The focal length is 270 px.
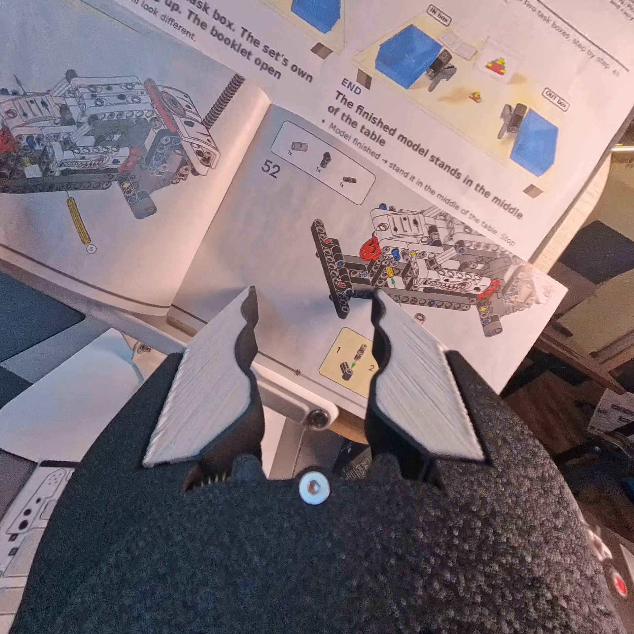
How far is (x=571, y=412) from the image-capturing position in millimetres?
2584

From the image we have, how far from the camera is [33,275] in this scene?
0.432 ft

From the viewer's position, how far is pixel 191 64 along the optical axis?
129 mm

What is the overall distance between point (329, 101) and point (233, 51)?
52 mm

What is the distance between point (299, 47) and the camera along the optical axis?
131 mm

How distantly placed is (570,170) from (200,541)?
218 millimetres

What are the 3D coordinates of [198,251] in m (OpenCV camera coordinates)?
(-0.063, -0.035, 0.141)

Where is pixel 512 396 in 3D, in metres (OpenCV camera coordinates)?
(1.652, 0.672, 2.250)

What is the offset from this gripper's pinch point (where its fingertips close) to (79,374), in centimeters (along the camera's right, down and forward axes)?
(-22.8, 6.9, 10.3)

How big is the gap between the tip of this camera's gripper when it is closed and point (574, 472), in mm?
430

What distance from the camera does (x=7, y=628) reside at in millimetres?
149

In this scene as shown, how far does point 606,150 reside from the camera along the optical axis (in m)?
0.142

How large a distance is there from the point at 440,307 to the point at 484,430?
0.307 feet

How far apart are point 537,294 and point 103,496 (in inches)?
7.94

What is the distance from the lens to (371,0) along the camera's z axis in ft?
0.425

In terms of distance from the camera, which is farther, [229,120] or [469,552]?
[229,120]

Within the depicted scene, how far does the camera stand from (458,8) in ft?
0.431

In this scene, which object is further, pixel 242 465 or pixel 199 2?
pixel 199 2

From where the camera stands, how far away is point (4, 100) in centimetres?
12.5

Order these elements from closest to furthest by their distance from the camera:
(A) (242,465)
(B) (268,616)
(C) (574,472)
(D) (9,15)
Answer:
(B) (268,616) → (A) (242,465) → (D) (9,15) → (C) (574,472)

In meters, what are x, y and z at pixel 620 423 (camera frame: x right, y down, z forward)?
(2.497, 0.878, 2.187)

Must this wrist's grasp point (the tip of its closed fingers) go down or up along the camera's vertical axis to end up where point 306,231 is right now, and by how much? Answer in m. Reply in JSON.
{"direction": "up", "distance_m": 0.031}

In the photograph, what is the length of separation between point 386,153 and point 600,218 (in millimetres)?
4301

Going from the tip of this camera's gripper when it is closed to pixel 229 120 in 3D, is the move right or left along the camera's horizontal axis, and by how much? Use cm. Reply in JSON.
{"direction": "left", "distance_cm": 4.3}

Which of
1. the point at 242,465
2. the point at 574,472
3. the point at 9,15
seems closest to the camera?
the point at 242,465

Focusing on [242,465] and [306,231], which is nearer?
[242,465]

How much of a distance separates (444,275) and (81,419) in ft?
1.014
